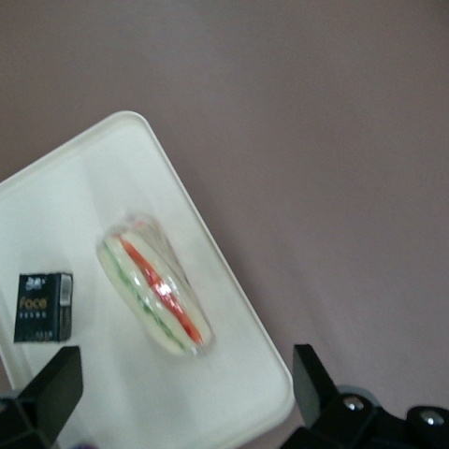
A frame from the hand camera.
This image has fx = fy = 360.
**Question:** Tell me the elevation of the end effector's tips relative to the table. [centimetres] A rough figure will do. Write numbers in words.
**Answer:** Twenty-three centimetres.

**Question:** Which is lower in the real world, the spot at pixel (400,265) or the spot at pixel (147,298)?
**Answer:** The spot at pixel (400,265).

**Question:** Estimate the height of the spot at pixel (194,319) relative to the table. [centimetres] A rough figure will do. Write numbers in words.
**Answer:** Five centimetres.

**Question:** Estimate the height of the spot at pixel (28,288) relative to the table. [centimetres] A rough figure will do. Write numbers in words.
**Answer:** Three centimetres.

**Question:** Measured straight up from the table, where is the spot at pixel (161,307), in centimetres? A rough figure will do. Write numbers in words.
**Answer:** Eight centimetres.

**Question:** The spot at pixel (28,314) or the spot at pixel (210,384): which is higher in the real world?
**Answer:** The spot at pixel (28,314).

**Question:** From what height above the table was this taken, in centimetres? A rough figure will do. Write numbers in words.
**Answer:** Thirty-nine centimetres.

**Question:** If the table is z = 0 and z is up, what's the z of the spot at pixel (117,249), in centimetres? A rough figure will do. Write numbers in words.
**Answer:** Ten centimetres.

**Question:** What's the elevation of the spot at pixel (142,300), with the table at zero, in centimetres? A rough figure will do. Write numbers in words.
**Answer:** Eight centimetres.

